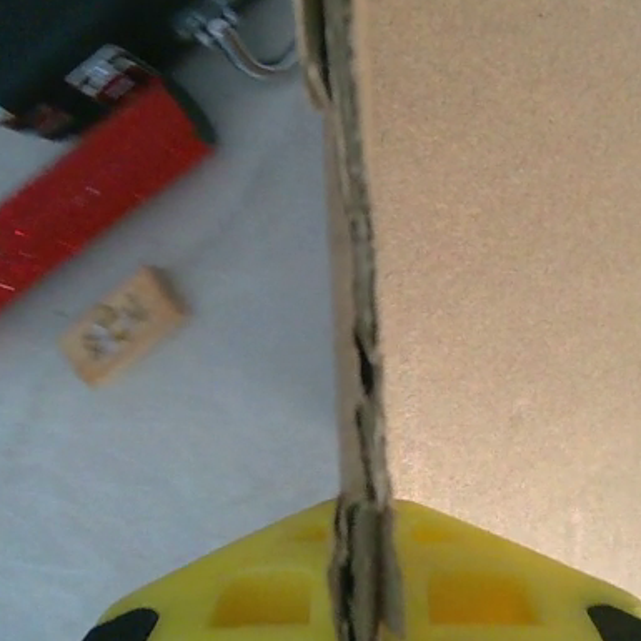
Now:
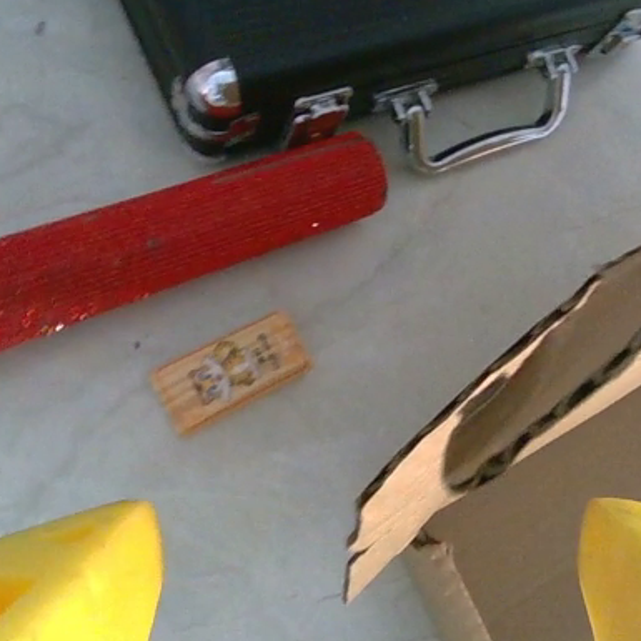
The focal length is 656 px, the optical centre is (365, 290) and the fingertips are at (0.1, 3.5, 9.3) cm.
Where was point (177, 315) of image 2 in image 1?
[80, 282]
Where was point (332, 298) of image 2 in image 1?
[205, 239]
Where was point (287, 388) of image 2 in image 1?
[174, 331]
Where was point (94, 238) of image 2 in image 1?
out of view
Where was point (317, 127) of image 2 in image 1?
[115, 89]
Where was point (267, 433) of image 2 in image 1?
[166, 371]
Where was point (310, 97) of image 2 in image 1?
[73, 71]
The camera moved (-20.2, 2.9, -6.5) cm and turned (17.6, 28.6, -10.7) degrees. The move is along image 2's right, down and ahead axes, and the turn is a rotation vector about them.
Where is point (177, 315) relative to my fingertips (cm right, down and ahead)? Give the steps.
In image 1: (80, 282)
Lens distortion: small
Without the rotation = (80, 282) rotated by (-17.6, -28.6, 10.7) degrees = (-518, 415)
Parallax in x = -518 - 177 = -695 px
Pixels from centre = -518 - 365 = -883 px
Depth = (focal length * move right - pixels from centre * move ahead) / parallax = (656 * (-20.2) - (-883) * (-6.5)) / (-695) = (-13251.2 - 5739.5) / (-695) = -18990.7 / (-695) = 27.3 cm
Right of the camera = (x - centre x) * depth / focal length = (177 - 365) * 27.3 / 656 = -7.8 cm
Down from the camera = (y - centre y) * depth / focal length = (315 - 290) * 27.3 / 656 = 1.0 cm
Offset = (right, down, depth) - fingertips = (-7.8, 1.0, 27.3) - (0.1, 3.5, 9.3) = (-7.9, -2.5, 18.0) cm
Between the fingers? no
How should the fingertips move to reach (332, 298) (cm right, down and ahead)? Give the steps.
In image 1: (205, 239)
Lens distortion: small
Without the rotation = (205, 239) rotated by (-17.6, -28.6, 10.7) degrees = (-244, 385)
Parallax in x = -244 - 332 = -576 px
Pixels from centre = -244 - 365 = -609 px
Depth = (focal length * move right - pixels from centre * move ahead) / parallax = (656 * (-20.2) - (-609) * (-6.5)) / (-576) = (-13251.2 - 3958.5) / (-576) = -17209.7 / (-576) = 29.9 cm
Right of the camera = (x - centre x) * depth / focal length = (332 - 365) * 29.9 / 656 = -1.5 cm
Down from the camera = (y - centre y) * depth / focal length = (298 - 290) * 29.9 / 656 = 0.4 cm
Offset = (right, down, depth) - fingertips = (-1.5, 0.4, 29.9) - (0.1, 3.5, 9.3) = (-1.6, -3.1, 20.6) cm
Between the fingers? no
